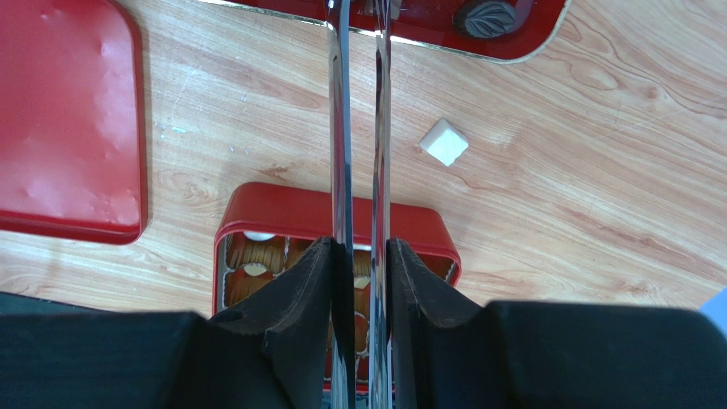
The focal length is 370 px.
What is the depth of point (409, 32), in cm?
23.1
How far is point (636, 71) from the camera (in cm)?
26.7
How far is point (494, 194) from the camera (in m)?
0.316
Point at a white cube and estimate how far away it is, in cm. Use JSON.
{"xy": [445, 144], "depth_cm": 26.9}
